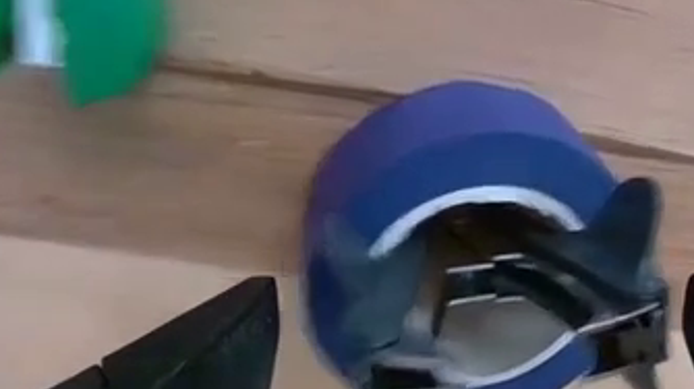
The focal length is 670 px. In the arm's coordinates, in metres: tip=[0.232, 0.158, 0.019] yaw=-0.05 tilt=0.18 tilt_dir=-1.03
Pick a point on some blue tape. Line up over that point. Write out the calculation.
Blue tape: at (458, 236)
Spot straight below the gripper: (487, 264)
Error right in the image ≈ -0.004 m
Error up in the image ≈ 0.002 m
Image right, in the arm's axes = (cos(yaw), sin(yaw)) = (cos(-0.05), sin(-0.05)) = (0.999, -0.050)
Image up, in the arm's axes = (-sin(yaw), cos(yaw)) = (0.050, 0.999)
Move = error right × image right + error up × image up = -0.004 × (0.999, -0.050) + 0.002 × (0.050, 0.999) = (-0.004, 0.002) m
New position = tip + move = (0.232, 0.158) + (-0.004, 0.002) = (0.228, 0.160) m
Distance to move = √((-0.004)² + 0.002²) = 0.004 m
Lined up before moving (within 0.02 m)? 0.004 < 0.02, so yes
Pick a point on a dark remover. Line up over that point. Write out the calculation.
Dark remover: at (552, 301)
Spot straight below the gripper: (487, 264)
Error right in the image ≈ 0.011 m
Error up in the image ≈ -0.005 m
Image right, in the arm's axes = (cos(yaw), sin(yaw)) = (cos(-0.05), sin(-0.05)) = (0.999, -0.050)
Image up, in the arm's axes = (-sin(yaw), cos(yaw)) = (0.050, 0.999)
Move = error right × image right + error up × image up = 0.011 × (0.999, -0.050) + (-0.005) × (0.050, 0.999) = (0.011, -0.006) m
New position = tip + move = (0.232, 0.158) + (0.011, -0.006) = (0.243, 0.152) m
Distance to move = √(0.011² + (-0.006)²) = 0.013 m
Lined up before moving (within 0.02 m)? 0.013 < 0.02, so yes
